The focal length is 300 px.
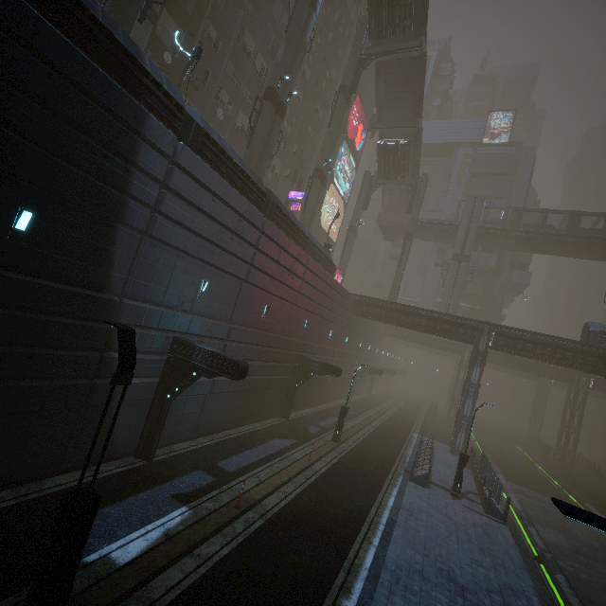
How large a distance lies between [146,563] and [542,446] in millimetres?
55752

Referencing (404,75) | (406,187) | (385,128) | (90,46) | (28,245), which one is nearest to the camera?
(28,245)

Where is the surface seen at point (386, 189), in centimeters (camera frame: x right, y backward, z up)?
(1177, -4256, 1589)

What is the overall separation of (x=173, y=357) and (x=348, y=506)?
976cm

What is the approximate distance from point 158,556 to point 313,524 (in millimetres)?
5493

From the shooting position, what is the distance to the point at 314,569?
352 inches

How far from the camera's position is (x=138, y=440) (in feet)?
39.3

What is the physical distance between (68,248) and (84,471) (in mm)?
6245

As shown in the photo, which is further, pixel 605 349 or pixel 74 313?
pixel 605 349

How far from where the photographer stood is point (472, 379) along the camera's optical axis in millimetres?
27422

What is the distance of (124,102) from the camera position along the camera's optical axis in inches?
354

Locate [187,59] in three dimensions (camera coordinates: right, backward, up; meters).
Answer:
(-8.51, -22.23, 17.89)

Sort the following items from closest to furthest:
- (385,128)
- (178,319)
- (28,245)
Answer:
1. (28,245)
2. (178,319)
3. (385,128)

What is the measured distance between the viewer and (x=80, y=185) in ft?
27.7

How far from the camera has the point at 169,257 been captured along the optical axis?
11703mm

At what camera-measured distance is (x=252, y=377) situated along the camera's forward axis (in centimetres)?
1850

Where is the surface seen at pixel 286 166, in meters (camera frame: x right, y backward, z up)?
(-1.93, -35.28, 15.93)

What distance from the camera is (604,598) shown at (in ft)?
45.1

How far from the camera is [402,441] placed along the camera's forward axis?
86.3ft

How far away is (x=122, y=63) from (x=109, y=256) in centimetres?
599

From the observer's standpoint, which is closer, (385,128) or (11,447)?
(11,447)

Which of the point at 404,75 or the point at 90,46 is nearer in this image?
the point at 90,46

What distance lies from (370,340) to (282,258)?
1154 inches
